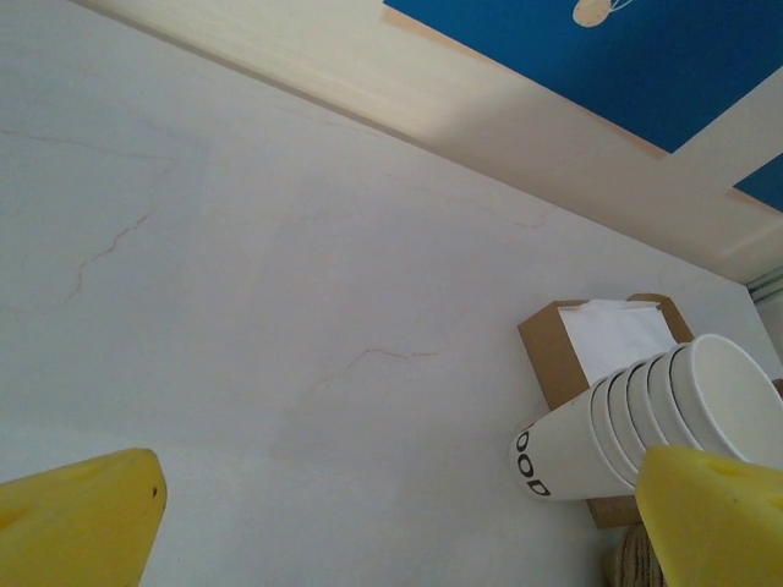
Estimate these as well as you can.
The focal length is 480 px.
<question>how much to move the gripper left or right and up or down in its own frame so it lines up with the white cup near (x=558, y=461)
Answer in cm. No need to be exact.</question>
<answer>12 cm to the right, 20 cm down</answer>
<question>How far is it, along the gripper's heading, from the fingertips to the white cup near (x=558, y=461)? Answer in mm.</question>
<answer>about 206 mm</answer>
